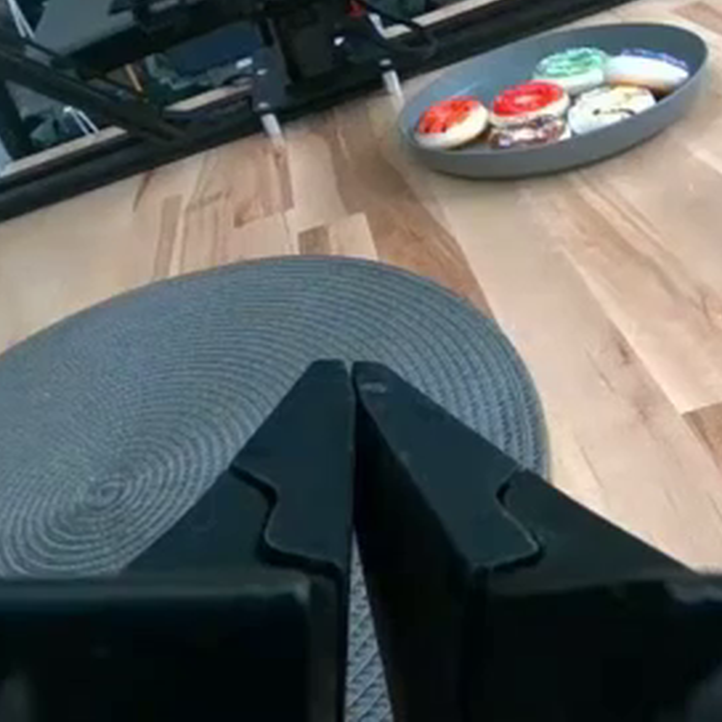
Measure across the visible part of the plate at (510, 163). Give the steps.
Real span ~ 18.6 cm
Edges: (402, 139), (703, 64)
Apparent span = sqrt((703 - 402)**2 + (139 - 64)**2) = 310 px
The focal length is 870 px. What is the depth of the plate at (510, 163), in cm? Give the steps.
Depth = focal length * real span / apparent span = 870 * 18.6 / 310 = 52.2 cm
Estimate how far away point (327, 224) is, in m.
0.53
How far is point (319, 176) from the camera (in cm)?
60.2
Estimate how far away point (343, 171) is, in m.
0.60
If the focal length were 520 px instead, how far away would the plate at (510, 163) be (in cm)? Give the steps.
Depth = focal length * real span / apparent span = 520 * 18.6 / 310 = 31.2 cm
